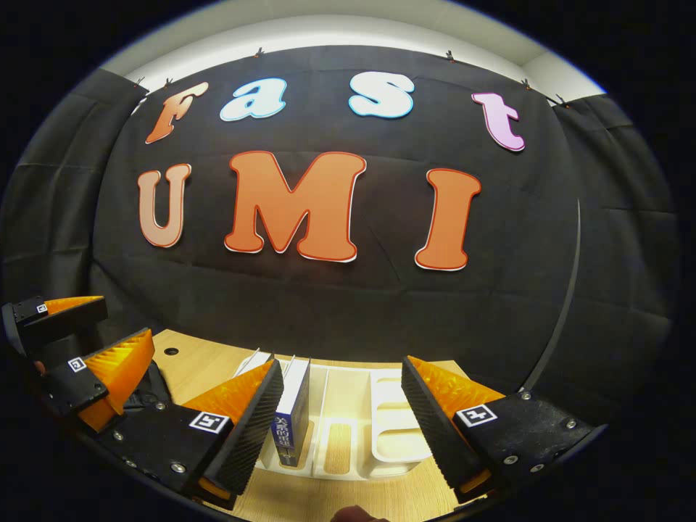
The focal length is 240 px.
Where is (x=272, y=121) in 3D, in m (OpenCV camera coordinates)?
(-0.192, -0.423, 0.491)

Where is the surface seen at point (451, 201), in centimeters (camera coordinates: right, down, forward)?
(25.5, -16.5, 51.9)

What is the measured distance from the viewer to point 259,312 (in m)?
0.633

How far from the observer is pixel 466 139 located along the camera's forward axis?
1.566 feet

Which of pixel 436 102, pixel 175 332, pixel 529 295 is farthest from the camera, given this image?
pixel 175 332

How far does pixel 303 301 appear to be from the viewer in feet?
2.011

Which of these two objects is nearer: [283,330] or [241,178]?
[241,178]

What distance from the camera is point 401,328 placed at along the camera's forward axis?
0.622 metres

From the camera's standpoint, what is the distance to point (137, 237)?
0.597 metres

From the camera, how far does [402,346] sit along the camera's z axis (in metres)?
0.640

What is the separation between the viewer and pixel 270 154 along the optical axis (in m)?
0.511

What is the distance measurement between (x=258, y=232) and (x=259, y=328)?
13.05 inches

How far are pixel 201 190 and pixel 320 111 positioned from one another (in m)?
0.410

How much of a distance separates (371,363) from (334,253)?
40.9cm

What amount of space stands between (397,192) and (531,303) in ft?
1.929

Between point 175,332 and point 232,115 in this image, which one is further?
point 175,332

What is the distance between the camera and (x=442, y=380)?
0.104 m

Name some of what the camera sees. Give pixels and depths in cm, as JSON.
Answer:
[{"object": "blue-spined book", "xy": [291, 428], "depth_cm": 21.6}]
